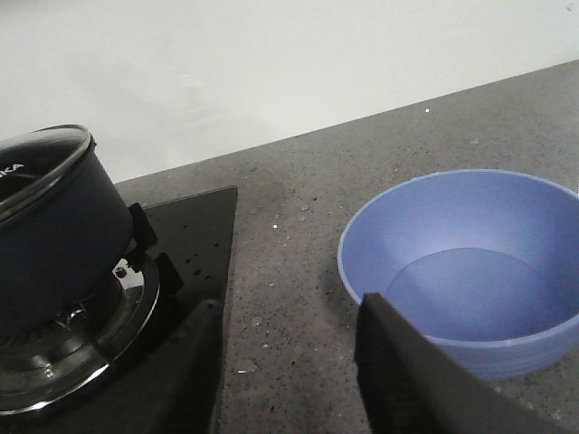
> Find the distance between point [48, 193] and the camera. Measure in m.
0.288 meters
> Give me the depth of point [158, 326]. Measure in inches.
14.5 inches
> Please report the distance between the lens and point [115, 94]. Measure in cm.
56.4 centimeters
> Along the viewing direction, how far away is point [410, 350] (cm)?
8.4 centimeters
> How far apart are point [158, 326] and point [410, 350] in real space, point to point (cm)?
32.1 centimeters
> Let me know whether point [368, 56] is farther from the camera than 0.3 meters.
yep
